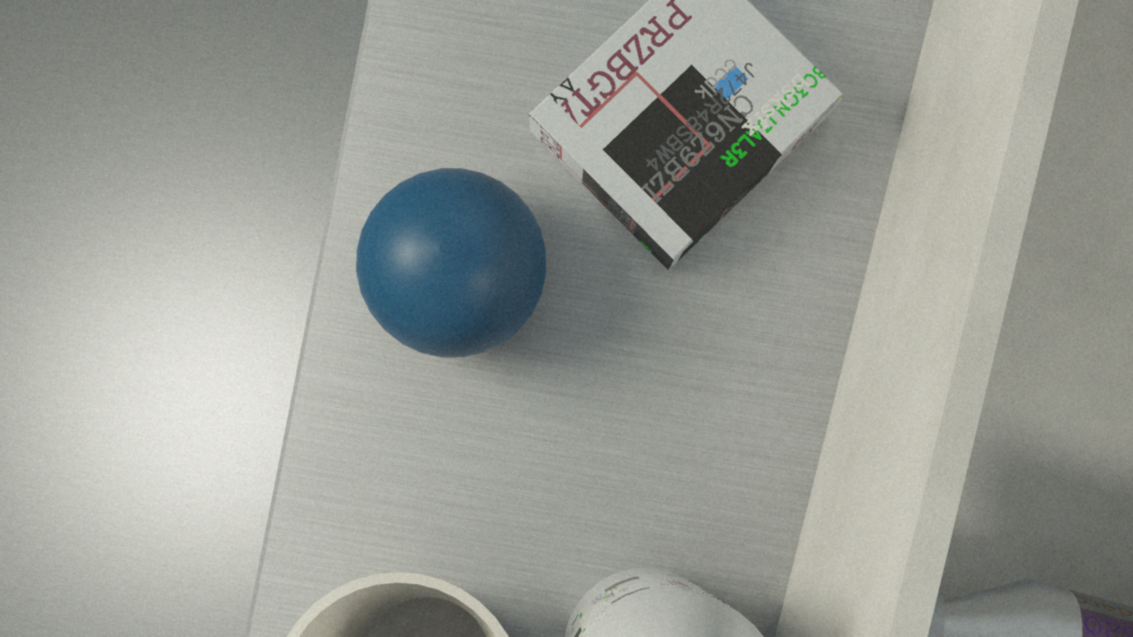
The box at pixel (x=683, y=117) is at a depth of 54.1 cm.
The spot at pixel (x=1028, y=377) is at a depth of 55.6 cm.
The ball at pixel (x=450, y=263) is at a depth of 49.6 cm.
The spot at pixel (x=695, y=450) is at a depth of 55.5 cm.
